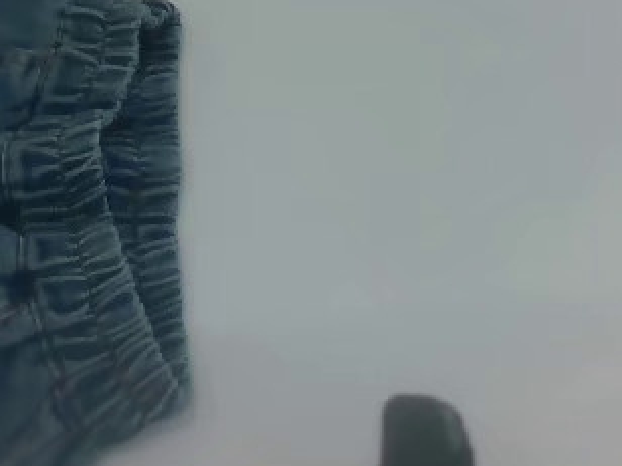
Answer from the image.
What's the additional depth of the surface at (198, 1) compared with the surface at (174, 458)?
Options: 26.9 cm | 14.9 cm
14.9 cm
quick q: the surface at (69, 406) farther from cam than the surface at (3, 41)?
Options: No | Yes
No
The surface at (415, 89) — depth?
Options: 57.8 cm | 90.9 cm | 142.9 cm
57.8 cm
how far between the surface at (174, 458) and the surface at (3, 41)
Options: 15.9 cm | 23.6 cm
23.6 cm
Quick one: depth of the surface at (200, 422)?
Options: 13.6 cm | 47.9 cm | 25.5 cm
47.9 cm
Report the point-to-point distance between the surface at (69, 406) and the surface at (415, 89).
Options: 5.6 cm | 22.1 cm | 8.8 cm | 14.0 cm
22.1 cm
